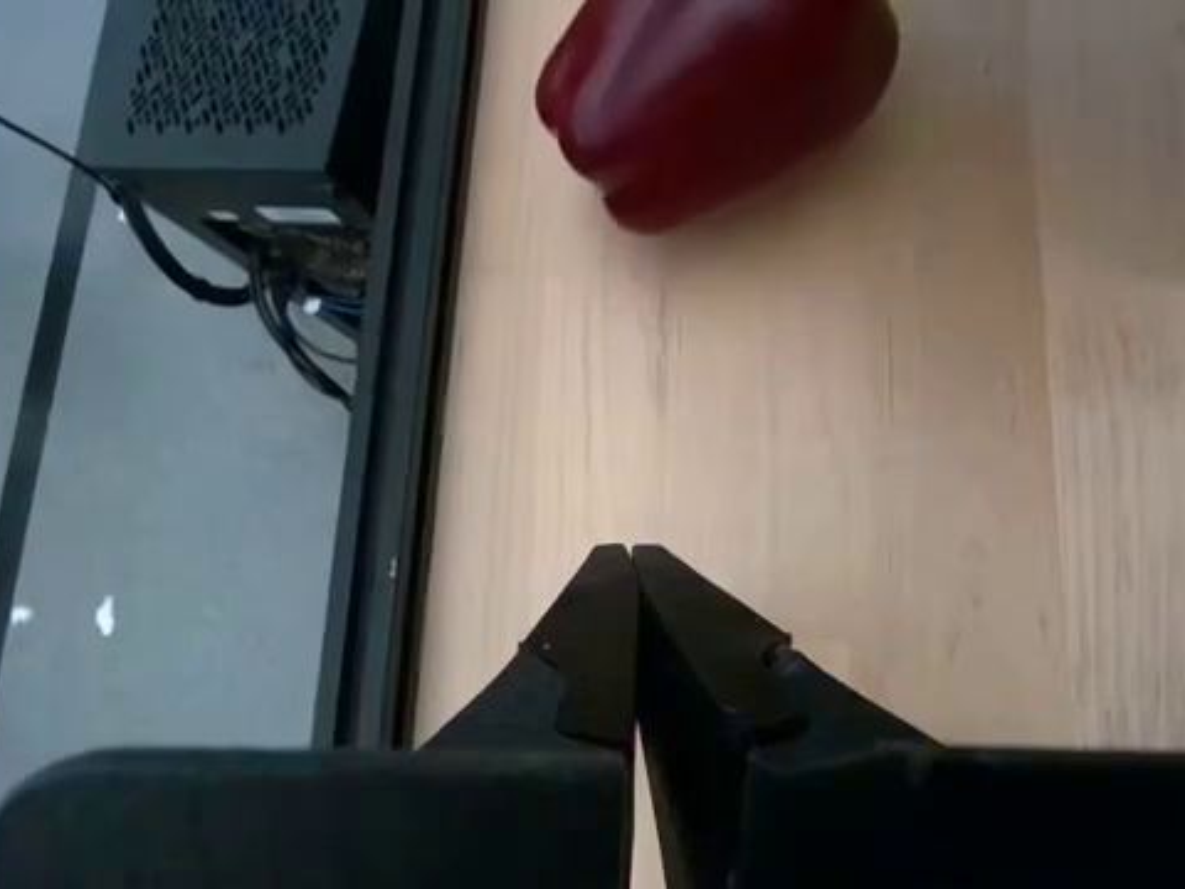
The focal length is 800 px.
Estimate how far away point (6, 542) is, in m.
1.338
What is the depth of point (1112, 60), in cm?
20.6
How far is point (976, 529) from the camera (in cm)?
19.1
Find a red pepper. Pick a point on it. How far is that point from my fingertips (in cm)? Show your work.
Where the fingertips would meet: at (637, 592), depth ≈ 11.0 cm
Red pepper: at (697, 90), depth ≈ 19.0 cm
Ahead = object depth - fingertip depth = 19.0 - 11.0 = 8.0 cm
Right of the fingertips ≈ 2.2 cm
Down from the fingertips ≈ -10.6 cm
Distance = √(ahead² + right² + down²) = √(8.0² + 2.2² + (-10.6)²) = 13.5 cm
